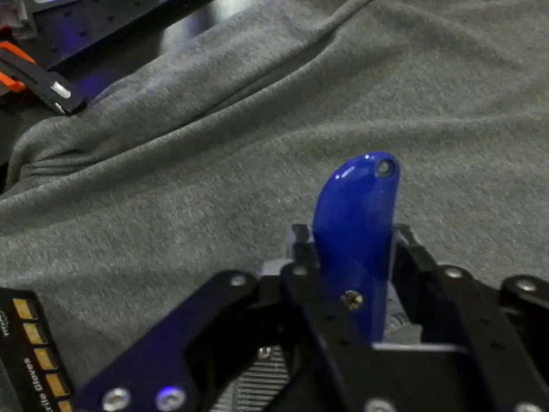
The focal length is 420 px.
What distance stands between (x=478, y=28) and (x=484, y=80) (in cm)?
5.1

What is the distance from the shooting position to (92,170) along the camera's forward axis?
0.944 feet

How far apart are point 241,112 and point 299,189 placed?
6.9 centimetres

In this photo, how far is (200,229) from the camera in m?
0.293

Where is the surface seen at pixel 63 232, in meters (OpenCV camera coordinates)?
(-0.146, 0.018, 0.291)

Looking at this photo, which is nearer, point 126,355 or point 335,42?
point 126,355

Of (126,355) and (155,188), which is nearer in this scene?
(126,355)

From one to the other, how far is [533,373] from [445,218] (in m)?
0.231

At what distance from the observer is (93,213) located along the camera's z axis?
296 millimetres

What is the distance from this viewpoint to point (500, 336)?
0.090 metres

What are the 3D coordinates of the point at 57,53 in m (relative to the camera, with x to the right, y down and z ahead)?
(-0.168, -0.118, 0.328)

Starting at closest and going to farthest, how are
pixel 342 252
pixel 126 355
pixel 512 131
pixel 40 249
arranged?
1. pixel 126 355
2. pixel 342 252
3. pixel 40 249
4. pixel 512 131

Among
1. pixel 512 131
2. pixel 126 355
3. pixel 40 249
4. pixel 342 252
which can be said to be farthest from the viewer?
pixel 512 131

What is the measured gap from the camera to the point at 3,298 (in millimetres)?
241

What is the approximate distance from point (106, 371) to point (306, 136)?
24.9 centimetres

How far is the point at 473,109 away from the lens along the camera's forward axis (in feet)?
1.063

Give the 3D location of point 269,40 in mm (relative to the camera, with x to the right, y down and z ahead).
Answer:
(-4, -125, 318)

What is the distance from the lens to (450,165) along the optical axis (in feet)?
1.012

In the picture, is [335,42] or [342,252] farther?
[335,42]

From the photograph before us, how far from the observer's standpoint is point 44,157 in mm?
298

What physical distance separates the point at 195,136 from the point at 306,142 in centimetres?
8.1

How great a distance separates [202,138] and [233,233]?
0.237 feet

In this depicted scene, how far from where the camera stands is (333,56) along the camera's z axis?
31.4 cm
